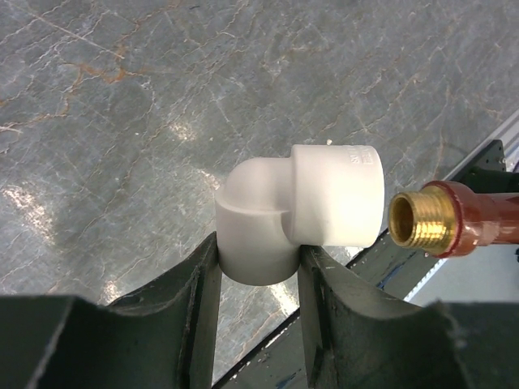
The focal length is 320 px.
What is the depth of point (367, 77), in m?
0.362
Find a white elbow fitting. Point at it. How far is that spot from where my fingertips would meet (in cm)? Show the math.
Where the fingertips would meet: at (260, 235), depth ≈ 14.9 cm
White elbow fitting: at (319, 196), depth ≈ 10.8 cm
Ahead = object depth - fingertip depth = 10.8 - 14.9 = -4.1 cm
Right of the fingertips ≈ 2.0 cm
Down from the fingertips ≈ -1.8 cm
Straight-line distance = √(ahead² + right² + down²) = √((-4.1)² + 2.0² + (-1.8)²) = 4.9 cm
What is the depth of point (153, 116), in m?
0.257
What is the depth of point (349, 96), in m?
0.354
